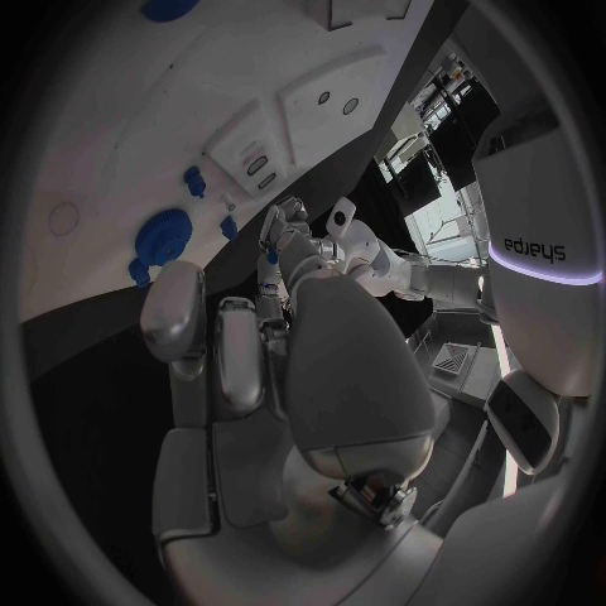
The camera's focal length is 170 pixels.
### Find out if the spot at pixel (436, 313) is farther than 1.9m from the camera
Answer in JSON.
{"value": true}

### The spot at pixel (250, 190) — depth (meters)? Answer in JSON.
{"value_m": 0.180}

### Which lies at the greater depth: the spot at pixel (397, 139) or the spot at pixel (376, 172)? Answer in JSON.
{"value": "spot at pixel (376, 172)"}

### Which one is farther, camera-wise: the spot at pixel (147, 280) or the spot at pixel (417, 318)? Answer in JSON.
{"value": "spot at pixel (417, 318)"}

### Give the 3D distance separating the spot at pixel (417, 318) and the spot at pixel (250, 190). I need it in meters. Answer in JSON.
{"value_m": 1.713}

